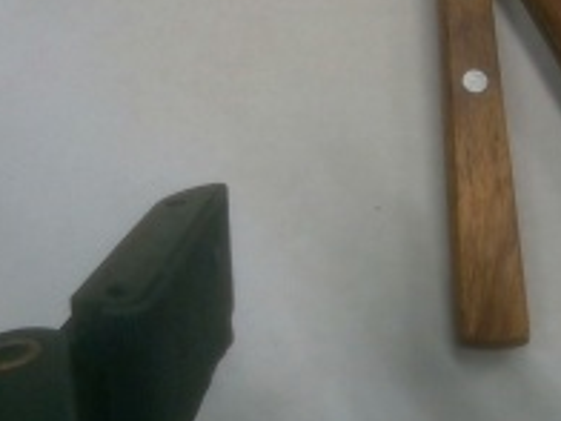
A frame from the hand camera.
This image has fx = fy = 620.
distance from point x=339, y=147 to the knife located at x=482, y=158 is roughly 1.4 inches
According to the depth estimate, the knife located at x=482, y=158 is 5.5 inches from the camera.
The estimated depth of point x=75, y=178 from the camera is 6.4 inches.
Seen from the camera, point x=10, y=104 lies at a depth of 6.7 inches.
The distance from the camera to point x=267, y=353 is 5.7 inches.
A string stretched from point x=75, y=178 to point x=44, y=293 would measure 1.1 inches.
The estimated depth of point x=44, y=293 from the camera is 6.2 inches.
